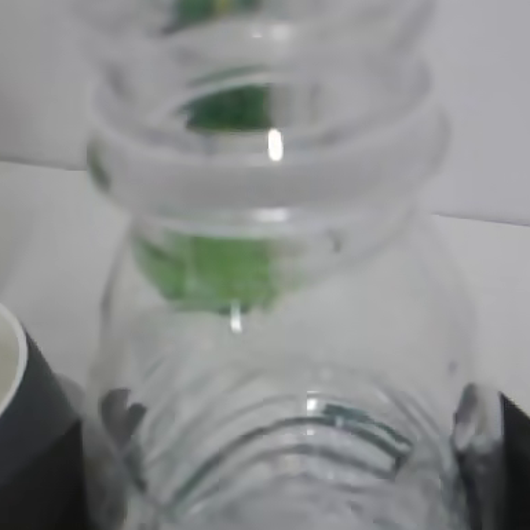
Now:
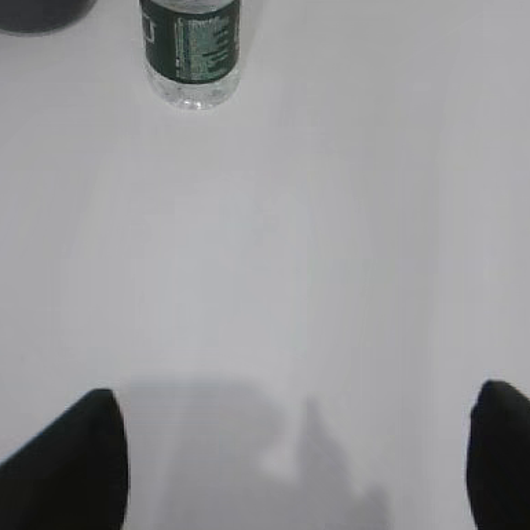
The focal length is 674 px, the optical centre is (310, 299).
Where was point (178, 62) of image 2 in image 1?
out of view
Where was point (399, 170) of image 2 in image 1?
out of view
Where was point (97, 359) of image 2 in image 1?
out of view
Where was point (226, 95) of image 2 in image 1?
out of view
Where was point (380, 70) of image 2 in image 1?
out of view
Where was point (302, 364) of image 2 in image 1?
out of view
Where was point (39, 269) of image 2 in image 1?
out of view
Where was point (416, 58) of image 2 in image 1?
out of view
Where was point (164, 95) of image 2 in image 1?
out of view
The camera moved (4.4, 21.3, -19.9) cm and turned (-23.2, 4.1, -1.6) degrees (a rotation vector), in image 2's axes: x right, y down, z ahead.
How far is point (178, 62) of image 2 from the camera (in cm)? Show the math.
In image 1: out of view, so can't triangulate
Estimated depth ≈ 37.3 cm
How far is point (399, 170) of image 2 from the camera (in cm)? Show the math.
In image 1: out of view, so can't triangulate
Estimated depth ≈ 39.5 cm
